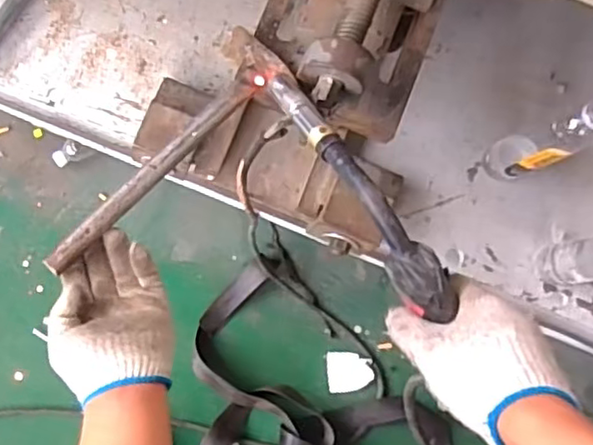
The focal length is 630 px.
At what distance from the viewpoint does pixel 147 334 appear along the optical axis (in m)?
0.517

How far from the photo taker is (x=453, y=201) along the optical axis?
931 millimetres

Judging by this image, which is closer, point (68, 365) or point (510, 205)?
point (68, 365)

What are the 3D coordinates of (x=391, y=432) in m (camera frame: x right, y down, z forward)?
(0.175, 0.423, 1.365)

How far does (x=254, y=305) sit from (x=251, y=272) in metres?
0.077

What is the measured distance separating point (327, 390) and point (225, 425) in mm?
233

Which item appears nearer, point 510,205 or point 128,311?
point 128,311

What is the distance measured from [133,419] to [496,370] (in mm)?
251

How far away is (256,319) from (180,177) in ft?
1.921

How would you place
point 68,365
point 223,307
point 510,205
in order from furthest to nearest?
point 223,307 > point 510,205 > point 68,365

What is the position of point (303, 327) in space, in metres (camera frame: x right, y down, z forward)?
(0.004, 0.220, 1.378)

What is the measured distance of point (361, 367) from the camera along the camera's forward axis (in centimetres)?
138.6

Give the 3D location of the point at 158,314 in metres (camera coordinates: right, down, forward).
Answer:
(-0.122, 0.081, 0.543)

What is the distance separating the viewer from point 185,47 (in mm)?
877

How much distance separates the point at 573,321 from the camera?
94.1 centimetres

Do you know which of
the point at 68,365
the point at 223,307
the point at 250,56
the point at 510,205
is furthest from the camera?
the point at 223,307

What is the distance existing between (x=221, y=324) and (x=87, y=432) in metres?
0.853

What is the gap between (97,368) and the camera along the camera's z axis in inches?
19.33

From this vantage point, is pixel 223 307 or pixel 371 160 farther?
pixel 223 307

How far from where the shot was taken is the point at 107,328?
1.701 feet

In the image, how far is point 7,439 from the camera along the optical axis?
1223 millimetres

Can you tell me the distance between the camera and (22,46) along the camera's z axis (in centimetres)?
81.5

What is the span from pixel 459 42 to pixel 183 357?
754 mm
